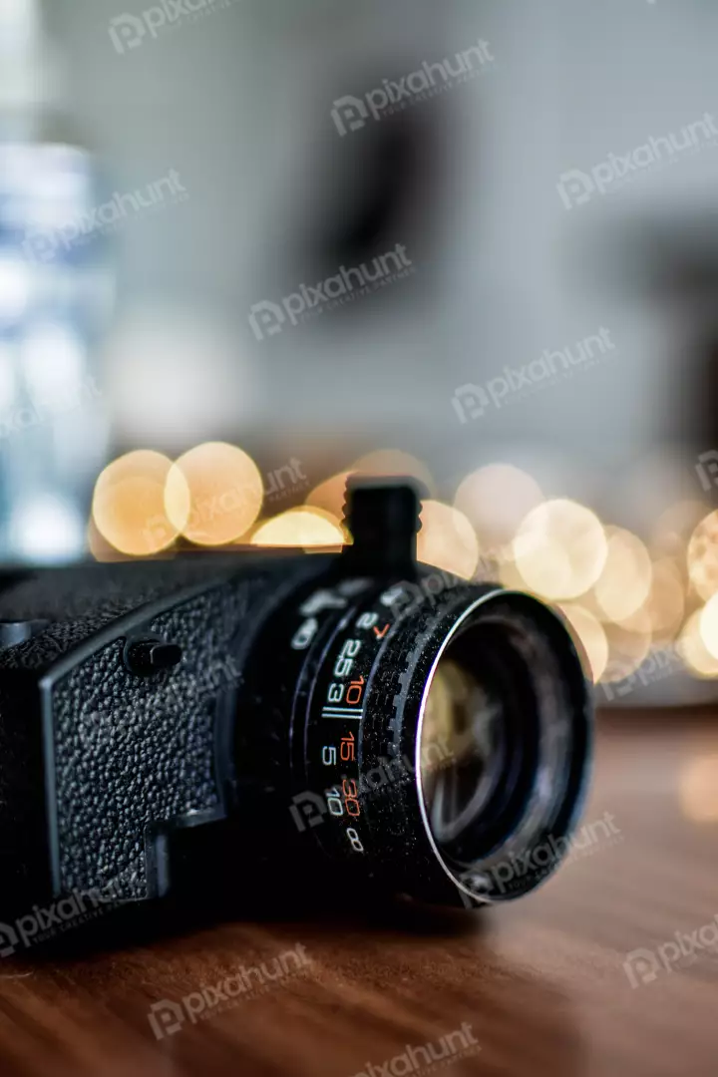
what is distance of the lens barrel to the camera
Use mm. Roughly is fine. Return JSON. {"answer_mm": 280}
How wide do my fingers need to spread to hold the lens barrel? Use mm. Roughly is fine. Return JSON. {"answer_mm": 62}
